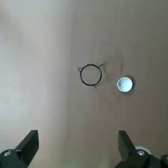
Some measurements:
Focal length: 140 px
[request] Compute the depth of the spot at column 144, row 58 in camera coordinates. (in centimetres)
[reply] 60.4
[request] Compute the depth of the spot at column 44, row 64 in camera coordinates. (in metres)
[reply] 0.637
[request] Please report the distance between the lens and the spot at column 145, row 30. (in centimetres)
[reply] 58.9
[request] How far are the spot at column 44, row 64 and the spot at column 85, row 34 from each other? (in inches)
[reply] 9.2
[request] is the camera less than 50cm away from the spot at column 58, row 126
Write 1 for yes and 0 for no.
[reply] 0
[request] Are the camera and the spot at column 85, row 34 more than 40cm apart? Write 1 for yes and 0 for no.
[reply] 1
